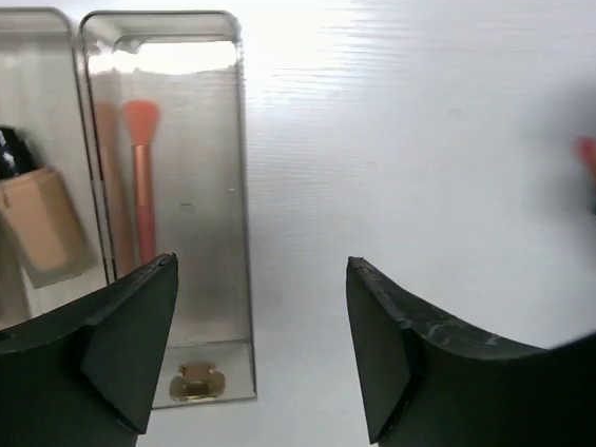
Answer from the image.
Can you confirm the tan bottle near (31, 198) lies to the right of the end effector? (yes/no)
no
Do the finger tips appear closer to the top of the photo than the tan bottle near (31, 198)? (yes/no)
no
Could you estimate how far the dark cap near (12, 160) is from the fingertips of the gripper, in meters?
0.184 meters
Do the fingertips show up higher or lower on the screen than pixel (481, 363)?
higher
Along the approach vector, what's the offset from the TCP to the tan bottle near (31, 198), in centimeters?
8.1 centimeters
